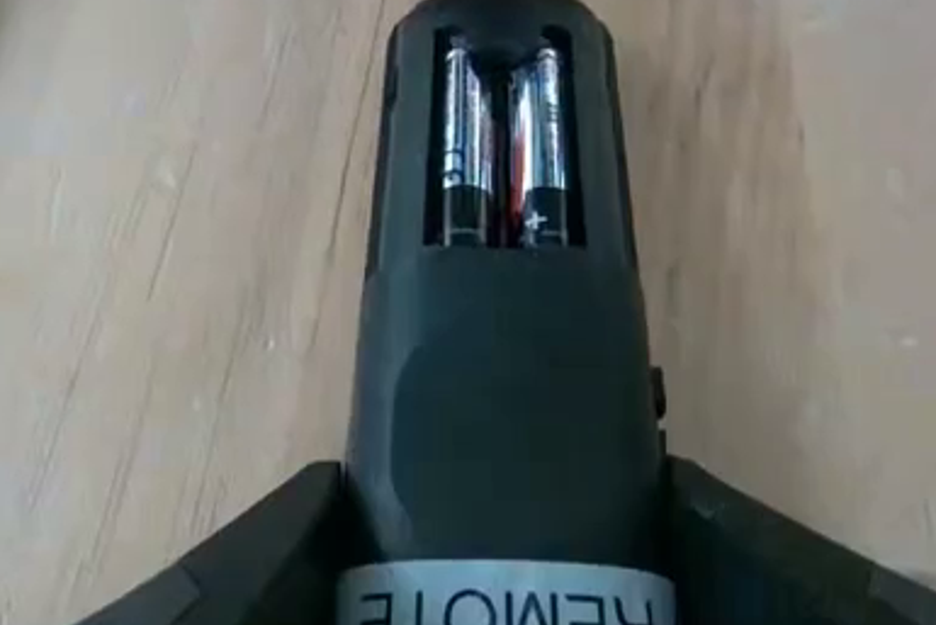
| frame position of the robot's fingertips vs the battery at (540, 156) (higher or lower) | Lower. |
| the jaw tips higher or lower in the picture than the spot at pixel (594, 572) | Higher. |
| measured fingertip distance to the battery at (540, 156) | 0.053 meters. |
